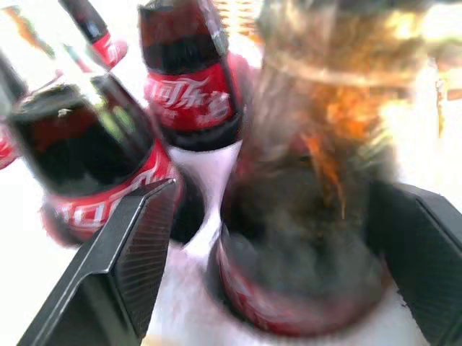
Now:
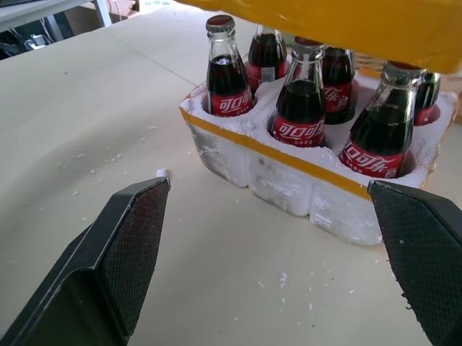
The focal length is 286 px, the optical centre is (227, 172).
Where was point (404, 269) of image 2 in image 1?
on the gripper
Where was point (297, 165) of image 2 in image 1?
hidden
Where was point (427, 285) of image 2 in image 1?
on the gripper
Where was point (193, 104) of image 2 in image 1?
out of view
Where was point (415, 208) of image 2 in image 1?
on the gripper
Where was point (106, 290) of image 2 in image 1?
on the gripper
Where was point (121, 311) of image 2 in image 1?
on the gripper
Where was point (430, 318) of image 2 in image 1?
on the gripper
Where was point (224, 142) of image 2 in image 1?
out of view
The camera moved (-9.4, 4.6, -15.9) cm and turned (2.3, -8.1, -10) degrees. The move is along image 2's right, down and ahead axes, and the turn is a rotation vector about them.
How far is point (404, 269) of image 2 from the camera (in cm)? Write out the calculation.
In image 1: it moves with the camera, so can't triangulate
Depth ≈ 7.9 cm
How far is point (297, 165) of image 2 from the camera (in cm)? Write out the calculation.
In image 1: hidden, so can't triangulate
Depth ≈ 25.2 cm
